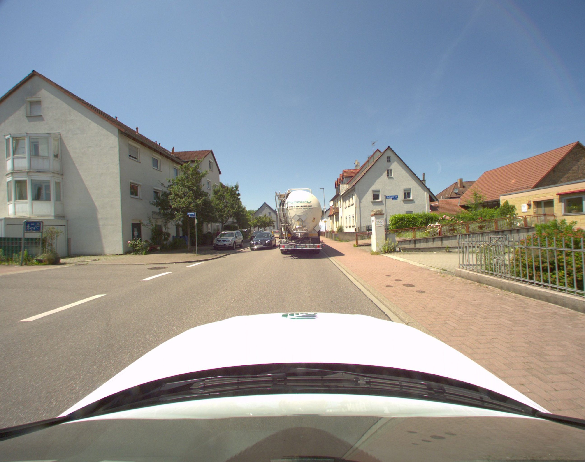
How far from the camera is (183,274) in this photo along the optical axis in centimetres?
801

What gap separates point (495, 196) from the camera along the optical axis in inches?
1084

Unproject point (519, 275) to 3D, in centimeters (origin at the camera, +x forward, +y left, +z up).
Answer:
(443, -451, -91)

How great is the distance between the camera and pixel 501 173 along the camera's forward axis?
30.7m

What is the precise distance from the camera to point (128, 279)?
7.34m

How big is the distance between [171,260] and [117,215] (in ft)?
20.8

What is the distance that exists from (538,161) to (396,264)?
31.3 metres

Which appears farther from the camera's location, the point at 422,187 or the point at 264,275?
the point at 422,187

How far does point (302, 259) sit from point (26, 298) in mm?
9041

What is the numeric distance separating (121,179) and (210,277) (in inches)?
490

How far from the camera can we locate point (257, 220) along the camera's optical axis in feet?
123

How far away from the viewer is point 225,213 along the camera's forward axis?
73.3ft

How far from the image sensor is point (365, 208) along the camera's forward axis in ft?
90.6

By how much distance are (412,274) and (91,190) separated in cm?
1928

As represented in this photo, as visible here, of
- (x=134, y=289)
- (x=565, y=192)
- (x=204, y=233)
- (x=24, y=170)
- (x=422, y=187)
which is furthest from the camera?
(x=422, y=187)

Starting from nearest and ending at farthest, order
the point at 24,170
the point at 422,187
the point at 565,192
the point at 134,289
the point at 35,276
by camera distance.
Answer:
the point at 134,289 < the point at 35,276 < the point at 24,170 < the point at 565,192 < the point at 422,187

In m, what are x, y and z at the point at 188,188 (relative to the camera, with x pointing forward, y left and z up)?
(15.70, 7.78, 2.94)

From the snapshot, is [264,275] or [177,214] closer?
[264,275]

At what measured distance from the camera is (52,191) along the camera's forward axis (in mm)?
13959

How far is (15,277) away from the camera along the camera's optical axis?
754 centimetres

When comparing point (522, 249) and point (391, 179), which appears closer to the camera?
point (522, 249)

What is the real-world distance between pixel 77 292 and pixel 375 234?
39.9 ft

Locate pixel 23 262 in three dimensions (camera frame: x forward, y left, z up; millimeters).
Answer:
(10534, 13128, -1563)
